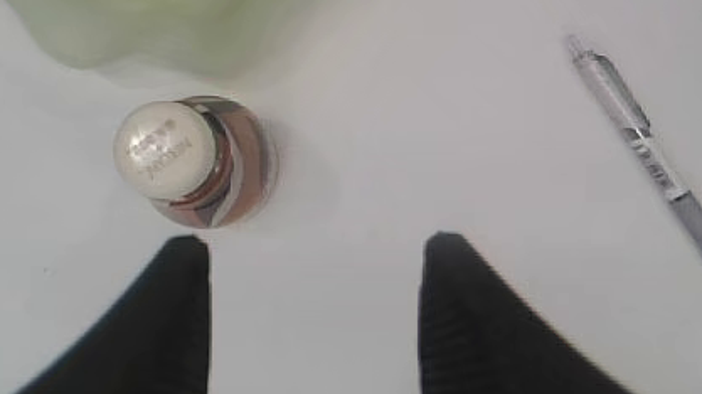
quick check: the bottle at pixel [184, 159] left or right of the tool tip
left
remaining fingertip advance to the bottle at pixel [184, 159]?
around 13.9 centimetres
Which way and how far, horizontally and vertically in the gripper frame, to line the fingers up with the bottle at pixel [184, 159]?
left by 4.1 centimetres; down by 4.8 centimetres
